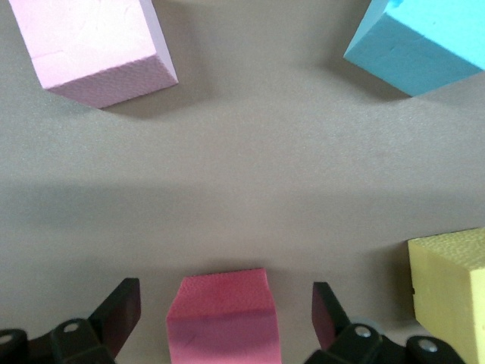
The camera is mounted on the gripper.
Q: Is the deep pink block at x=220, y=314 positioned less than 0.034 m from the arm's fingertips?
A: yes
